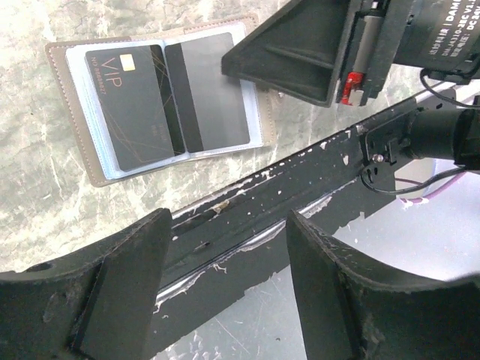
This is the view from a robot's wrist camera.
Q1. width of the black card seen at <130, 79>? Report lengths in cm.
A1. 5.3

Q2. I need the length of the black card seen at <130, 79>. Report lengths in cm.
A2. 8.5

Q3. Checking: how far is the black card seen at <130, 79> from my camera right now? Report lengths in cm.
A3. 21.4

